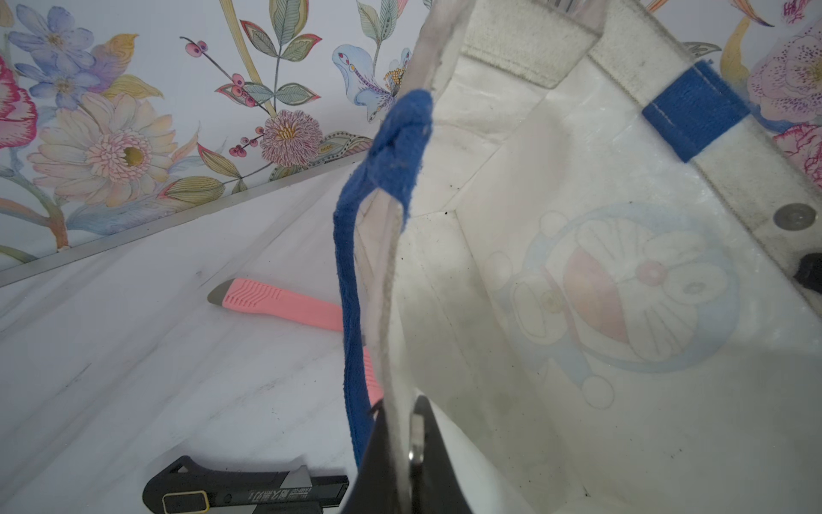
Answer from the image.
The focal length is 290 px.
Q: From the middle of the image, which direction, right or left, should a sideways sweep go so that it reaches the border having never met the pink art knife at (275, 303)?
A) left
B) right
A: B
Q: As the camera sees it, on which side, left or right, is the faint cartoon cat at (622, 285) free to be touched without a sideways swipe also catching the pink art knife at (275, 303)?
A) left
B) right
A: B
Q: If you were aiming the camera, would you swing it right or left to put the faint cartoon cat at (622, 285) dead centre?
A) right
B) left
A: A
